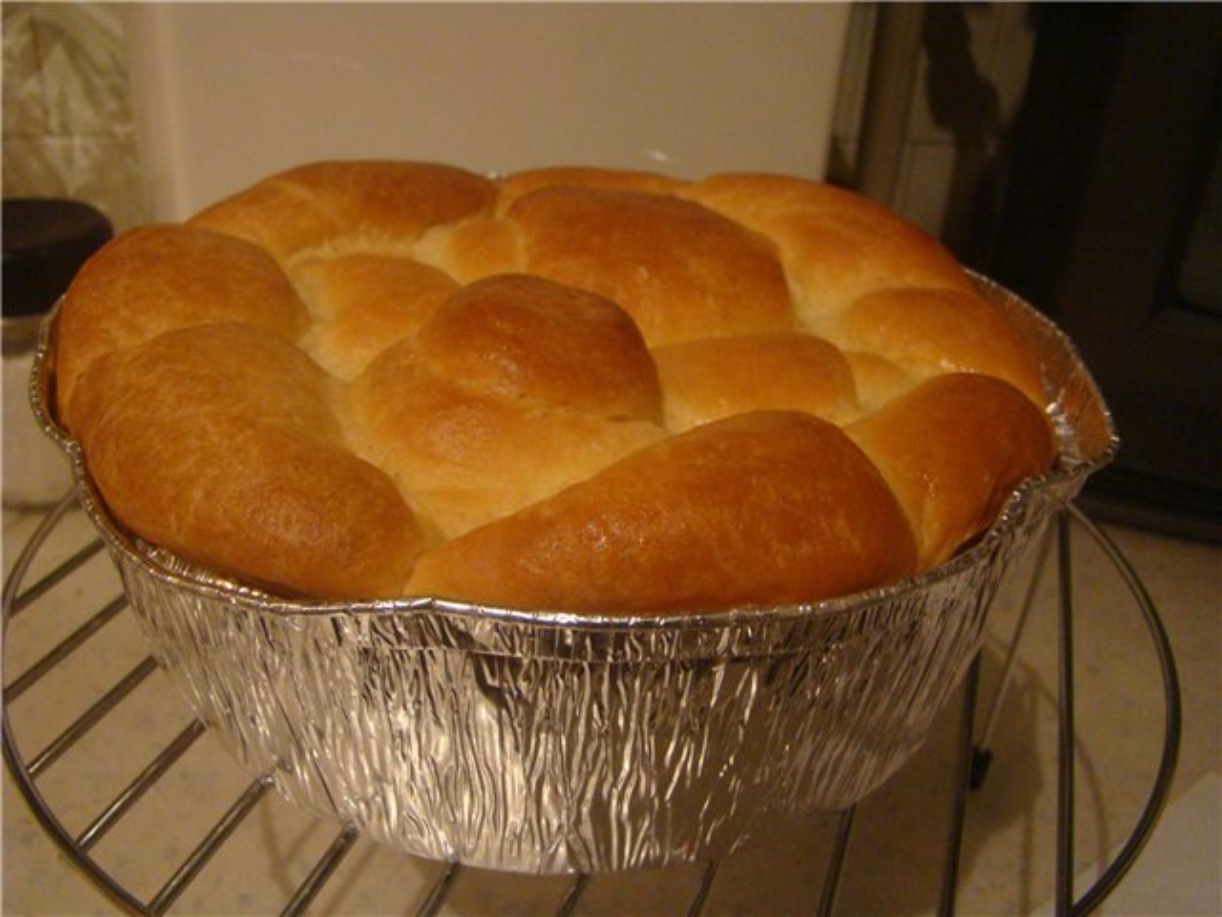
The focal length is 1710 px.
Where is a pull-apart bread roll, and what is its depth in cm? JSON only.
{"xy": [545, 392], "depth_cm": 37.8}
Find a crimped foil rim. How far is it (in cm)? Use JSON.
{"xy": [604, 623], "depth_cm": 32.8}
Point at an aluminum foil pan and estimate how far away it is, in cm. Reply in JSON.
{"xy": [583, 684], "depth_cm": 34.5}
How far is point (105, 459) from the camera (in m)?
0.369
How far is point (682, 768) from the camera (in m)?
0.366
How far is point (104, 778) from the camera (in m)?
0.489
